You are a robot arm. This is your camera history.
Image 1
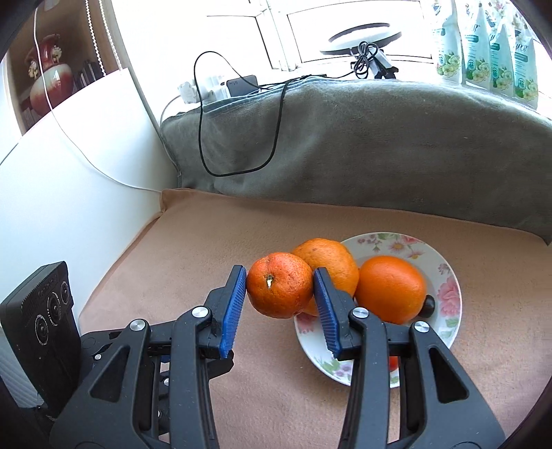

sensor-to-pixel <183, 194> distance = 47.1 centimetres
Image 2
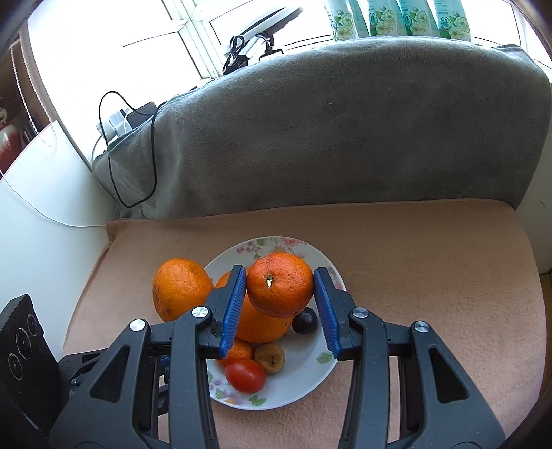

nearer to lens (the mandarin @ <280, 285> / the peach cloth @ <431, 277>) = the mandarin
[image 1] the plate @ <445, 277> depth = 16.8 centimetres
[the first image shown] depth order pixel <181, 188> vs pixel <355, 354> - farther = pixel <181, 188>
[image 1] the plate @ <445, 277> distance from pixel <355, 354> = 18.5 centimetres
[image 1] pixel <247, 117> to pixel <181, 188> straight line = 27.4 centimetres
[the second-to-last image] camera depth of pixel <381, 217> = 27.6 centimetres
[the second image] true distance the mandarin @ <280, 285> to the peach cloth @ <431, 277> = 15.5 centimetres
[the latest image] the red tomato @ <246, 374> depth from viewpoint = 12.6 centimetres
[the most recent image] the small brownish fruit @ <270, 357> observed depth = 14.7 centimetres
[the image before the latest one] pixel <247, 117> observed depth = 28.0 centimetres
